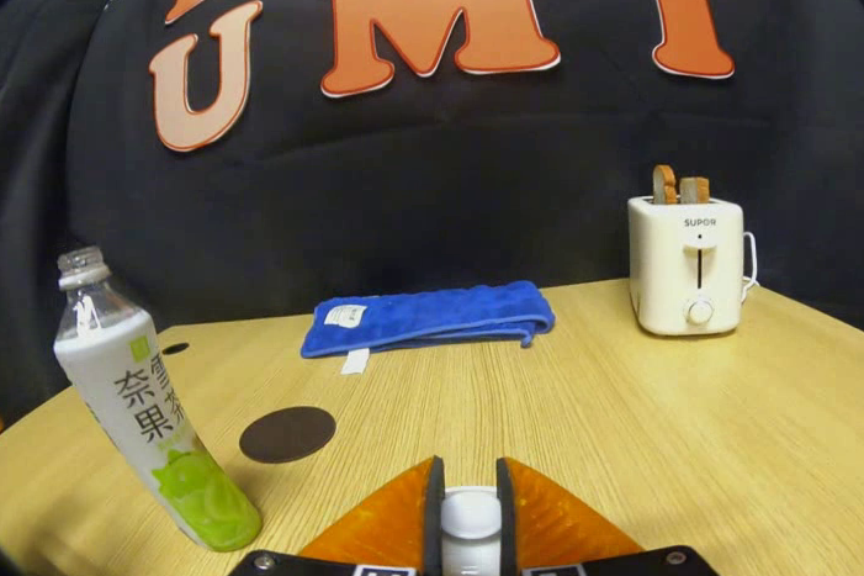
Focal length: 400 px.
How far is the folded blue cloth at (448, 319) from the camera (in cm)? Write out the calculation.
Actual span ≈ 35.6 cm
Edges: (307, 332), (552, 311)
Span in pixels = √((552 − 307)² + (332 − 311)²) = 246 px
Distance from the camera = focal length × actual span ÷ span in pixels = 400 × 35.6 ÷ 246 = 57.9 cm
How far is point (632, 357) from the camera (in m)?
0.400
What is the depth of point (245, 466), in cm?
26.4
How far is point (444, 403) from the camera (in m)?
0.362
